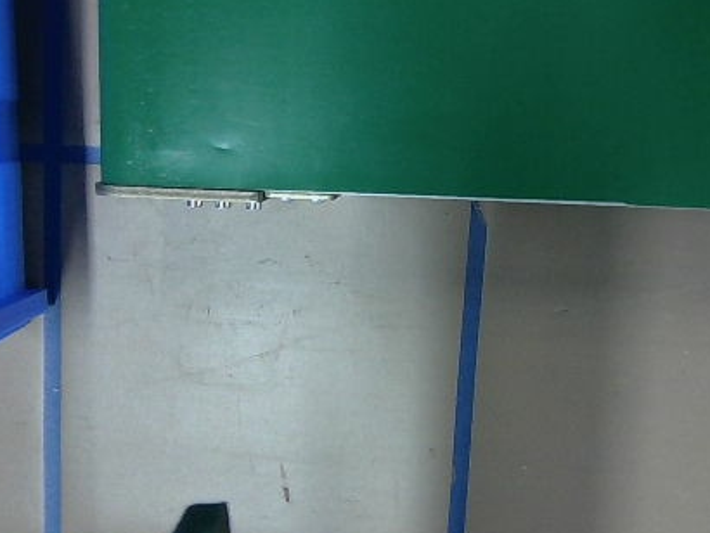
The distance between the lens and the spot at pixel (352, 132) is 0.377 m.
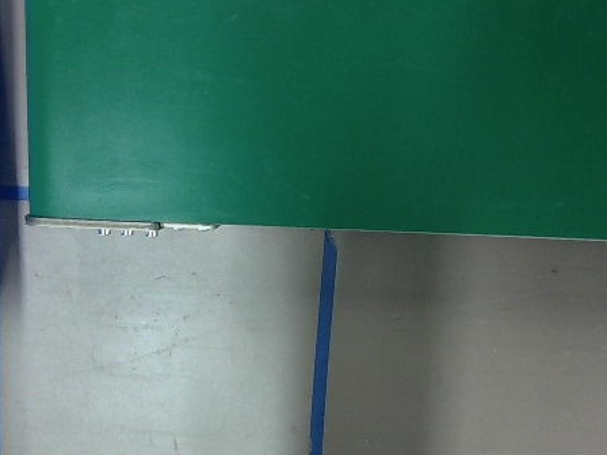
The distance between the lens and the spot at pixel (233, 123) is 0.369 m.
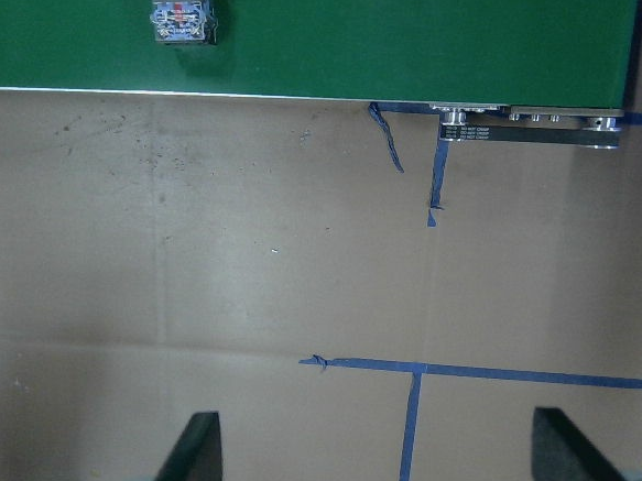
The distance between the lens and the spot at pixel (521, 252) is 0.449 m.
